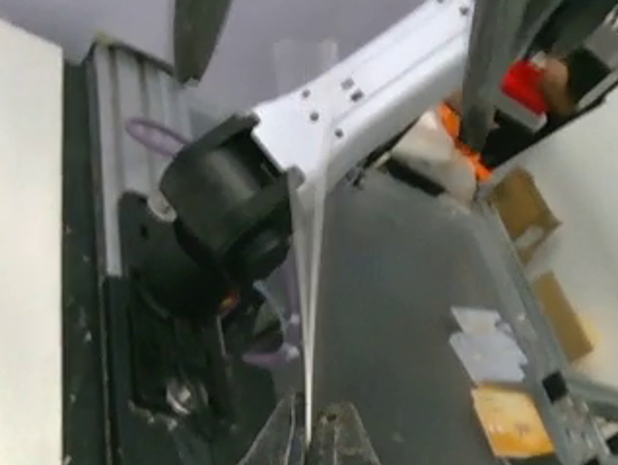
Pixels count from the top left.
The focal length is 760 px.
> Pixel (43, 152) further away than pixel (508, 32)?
Yes.
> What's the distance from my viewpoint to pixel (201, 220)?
About 48.2 cm.
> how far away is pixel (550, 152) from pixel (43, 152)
About 256.2 cm.
